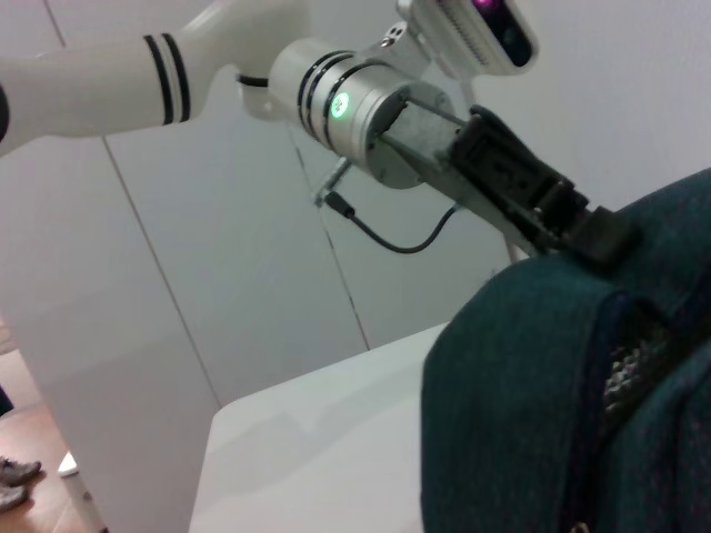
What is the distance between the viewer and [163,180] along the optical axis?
5.053 ft

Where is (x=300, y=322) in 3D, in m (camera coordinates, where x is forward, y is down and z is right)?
(1.621, 0.131, -0.151)

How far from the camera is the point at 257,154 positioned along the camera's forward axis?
1541 mm

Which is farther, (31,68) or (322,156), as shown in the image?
(322,156)

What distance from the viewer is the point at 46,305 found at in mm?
1565

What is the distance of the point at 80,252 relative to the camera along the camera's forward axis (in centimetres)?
155.4

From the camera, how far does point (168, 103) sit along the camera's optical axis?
0.46m

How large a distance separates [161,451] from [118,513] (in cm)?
19.4

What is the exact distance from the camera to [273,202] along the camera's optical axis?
156.4 centimetres

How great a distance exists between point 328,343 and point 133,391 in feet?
1.55

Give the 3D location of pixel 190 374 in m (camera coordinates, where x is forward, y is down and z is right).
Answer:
(1.615, 0.255, -0.413)

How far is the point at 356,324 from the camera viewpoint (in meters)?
1.64

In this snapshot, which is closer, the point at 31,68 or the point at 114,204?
the point at 31,68

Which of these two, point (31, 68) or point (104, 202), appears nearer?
point (31, 68)

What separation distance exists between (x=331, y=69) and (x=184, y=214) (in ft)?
4.01

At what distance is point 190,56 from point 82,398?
1.35 metres

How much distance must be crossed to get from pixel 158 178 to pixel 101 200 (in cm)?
13.8

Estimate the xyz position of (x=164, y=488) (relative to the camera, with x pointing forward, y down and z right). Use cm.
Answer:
(166.1, 53.9, -48.5)

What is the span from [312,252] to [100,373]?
57.4cm

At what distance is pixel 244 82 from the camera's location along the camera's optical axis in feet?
1.57

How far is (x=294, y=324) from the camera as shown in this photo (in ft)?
5.32
